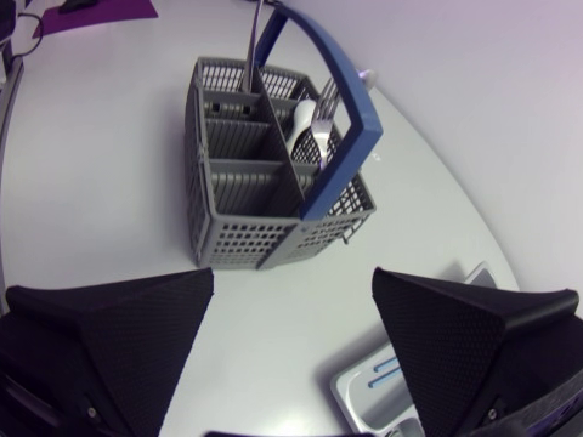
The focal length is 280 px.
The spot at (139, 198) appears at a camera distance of 0.28 m.
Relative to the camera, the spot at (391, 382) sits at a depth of 0.28 m.
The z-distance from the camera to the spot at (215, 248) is 0.22 m.
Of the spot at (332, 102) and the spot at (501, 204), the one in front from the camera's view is the spot at (332, 102).
